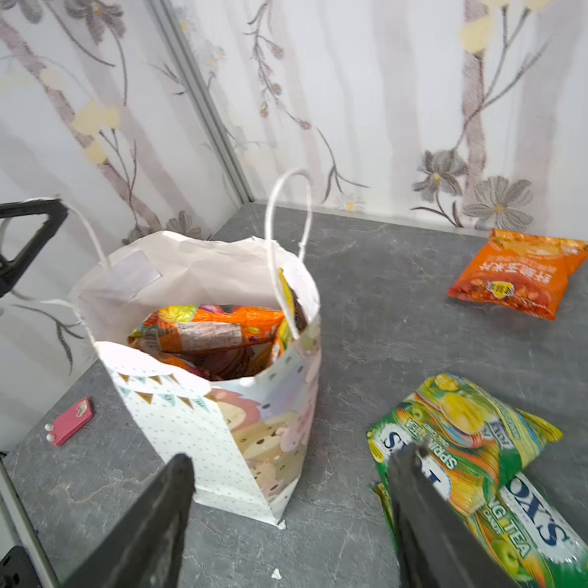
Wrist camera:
The green packet at pixel (x=482, y=439) sits thirty-three centimetres from the camera.
I need to move sideways to line up with the green packet at pixel (x=482, y=439), and the move is nineteen centimetres to the right.
